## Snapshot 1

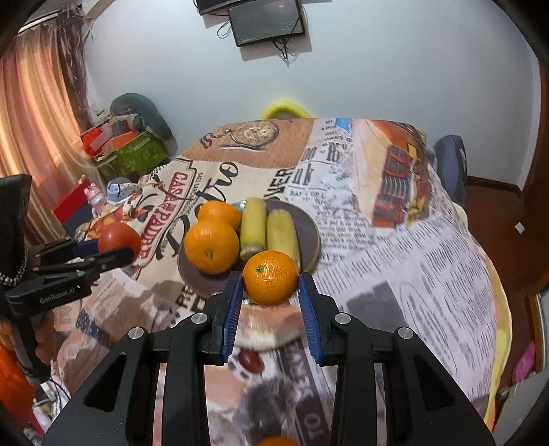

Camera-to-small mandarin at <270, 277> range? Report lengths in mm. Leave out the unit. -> 112
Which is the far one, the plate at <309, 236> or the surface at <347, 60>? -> surface at <347, 60>
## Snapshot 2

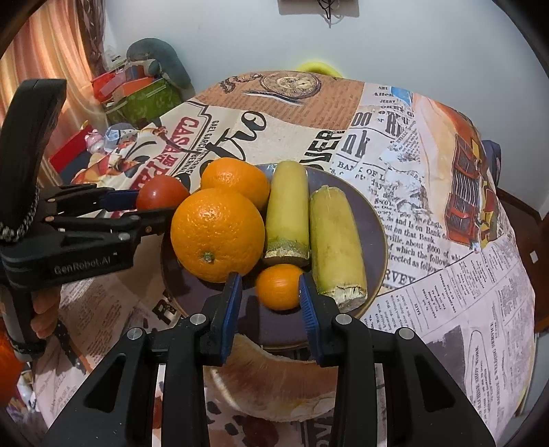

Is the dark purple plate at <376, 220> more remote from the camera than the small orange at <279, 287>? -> yes
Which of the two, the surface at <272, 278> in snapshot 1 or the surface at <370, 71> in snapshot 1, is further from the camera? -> surface at <370, 71> in snapshot 1
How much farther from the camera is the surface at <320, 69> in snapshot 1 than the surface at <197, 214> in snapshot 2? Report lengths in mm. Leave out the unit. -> 798
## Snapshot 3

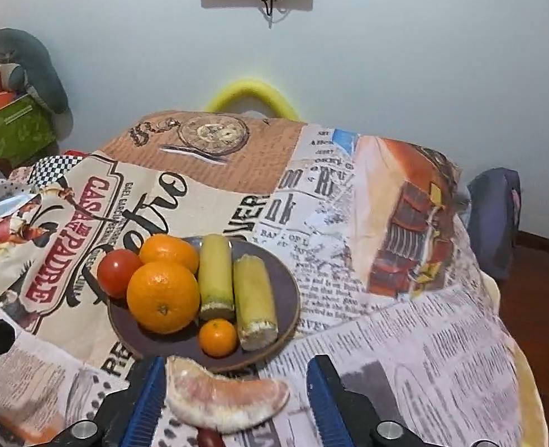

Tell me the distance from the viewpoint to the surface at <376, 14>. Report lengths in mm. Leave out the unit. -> 1064
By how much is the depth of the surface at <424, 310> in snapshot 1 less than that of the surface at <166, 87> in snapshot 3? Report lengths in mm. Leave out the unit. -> 1165
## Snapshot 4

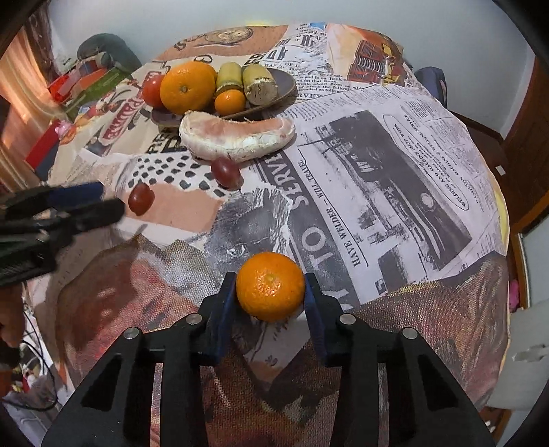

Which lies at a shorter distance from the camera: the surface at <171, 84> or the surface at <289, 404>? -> surface at <289, 404>
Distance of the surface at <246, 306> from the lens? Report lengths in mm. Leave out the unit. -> 101
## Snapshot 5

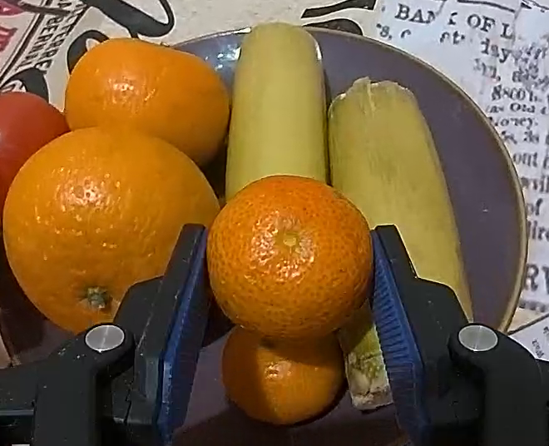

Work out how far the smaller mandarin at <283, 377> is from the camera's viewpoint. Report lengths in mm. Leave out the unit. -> 134
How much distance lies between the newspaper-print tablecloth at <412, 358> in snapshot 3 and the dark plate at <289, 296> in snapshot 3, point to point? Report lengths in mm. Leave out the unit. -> 140
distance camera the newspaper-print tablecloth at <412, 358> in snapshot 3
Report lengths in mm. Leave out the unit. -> 299
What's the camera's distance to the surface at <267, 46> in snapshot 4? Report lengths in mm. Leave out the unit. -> 348
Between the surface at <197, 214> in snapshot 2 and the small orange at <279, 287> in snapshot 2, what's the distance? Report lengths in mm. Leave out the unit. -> 66
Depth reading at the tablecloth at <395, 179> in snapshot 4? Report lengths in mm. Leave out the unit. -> 150
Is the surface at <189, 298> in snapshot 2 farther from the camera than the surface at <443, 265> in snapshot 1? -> no
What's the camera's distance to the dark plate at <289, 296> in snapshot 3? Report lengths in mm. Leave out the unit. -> 345
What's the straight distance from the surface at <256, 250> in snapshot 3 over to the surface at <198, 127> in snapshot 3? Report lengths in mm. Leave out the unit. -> 338
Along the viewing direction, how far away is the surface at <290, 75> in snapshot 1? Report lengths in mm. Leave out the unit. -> 992
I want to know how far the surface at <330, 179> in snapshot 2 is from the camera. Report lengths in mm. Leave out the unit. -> 213
